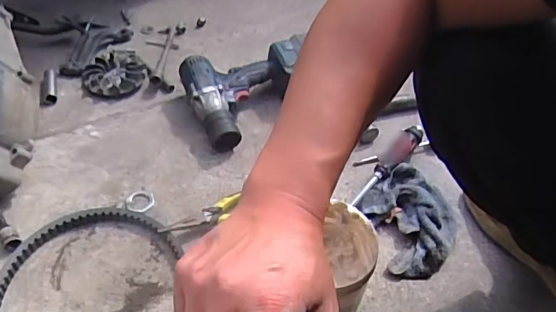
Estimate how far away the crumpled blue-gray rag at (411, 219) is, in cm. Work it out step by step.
Opposite edges: (387, 170), (438, 271)
True size ≈ 15.7 cm
Size in pixels = √((438 − 387)² + (271 − 170)²) = 113 px
Focal length ≈ 500 px
Distance from the camera = focal length × true size / size in pixels = 500 × 15.7 / 113 = 69.5 cm
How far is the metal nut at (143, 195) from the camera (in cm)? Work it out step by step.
Opposite edges: (125, 201), (155, 201)
True size ≈ 4.3 cm
Size in pixels = 155 − 125 = 30 px
Distance from the camera = focal length × true size / size in pixels = 500 × 4.3 / 30 = 71.7 cm
